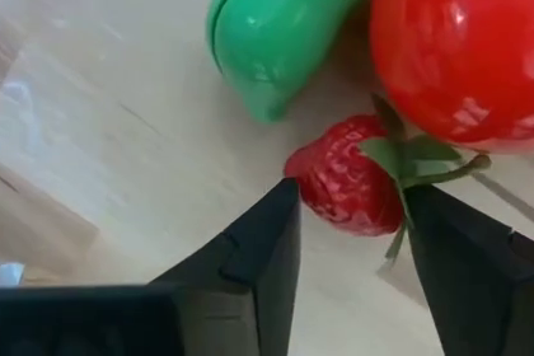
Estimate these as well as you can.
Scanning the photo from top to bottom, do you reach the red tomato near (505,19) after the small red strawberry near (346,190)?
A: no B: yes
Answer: A
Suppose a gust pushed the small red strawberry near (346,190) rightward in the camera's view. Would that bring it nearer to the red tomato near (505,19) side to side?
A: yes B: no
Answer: A
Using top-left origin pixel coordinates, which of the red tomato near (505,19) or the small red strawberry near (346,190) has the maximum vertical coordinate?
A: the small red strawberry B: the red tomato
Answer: A
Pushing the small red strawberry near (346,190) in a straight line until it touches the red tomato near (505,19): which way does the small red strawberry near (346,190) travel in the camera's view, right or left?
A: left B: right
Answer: B
